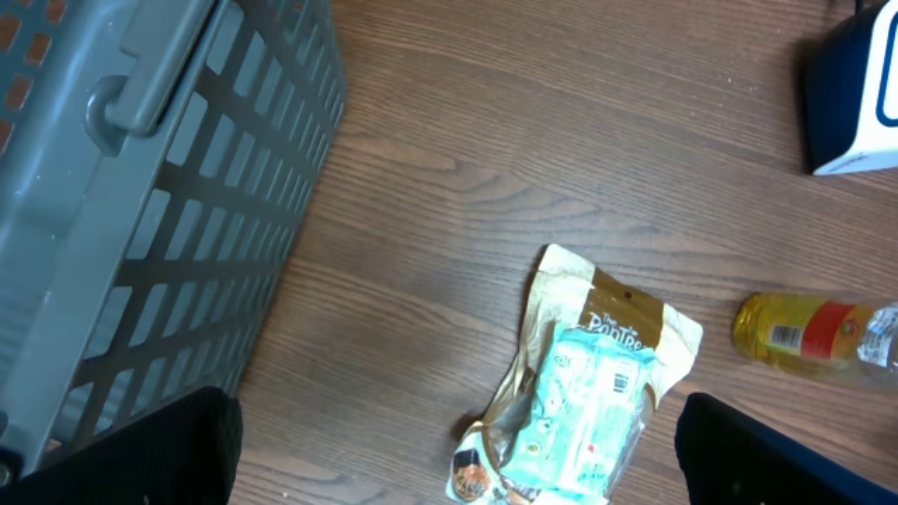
gripper aim correction toward the grey basket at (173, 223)	Left by 0.111 metres, up by 0.003 metres
required lateral move for the bottle	Right
depth to the bottle	0.314 metres
the grey basket ahead of fingertips along the gripper's pointing direction	0.097 metres
